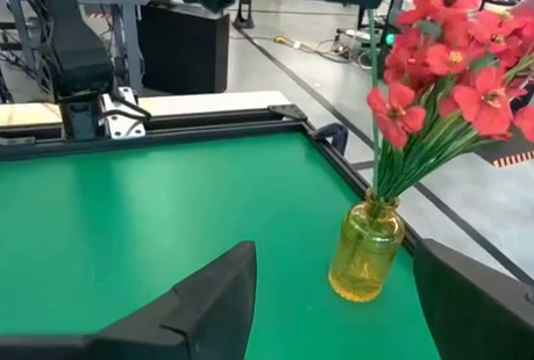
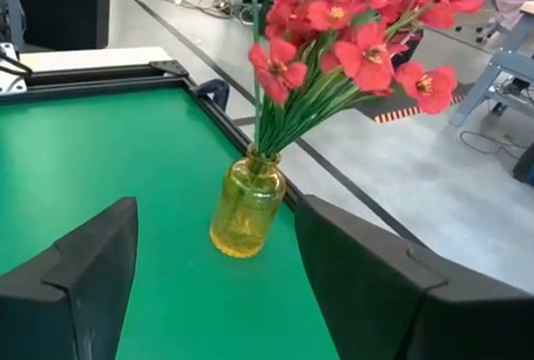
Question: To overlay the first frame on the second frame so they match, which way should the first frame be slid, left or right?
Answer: Left

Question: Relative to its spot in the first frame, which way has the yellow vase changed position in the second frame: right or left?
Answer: Left

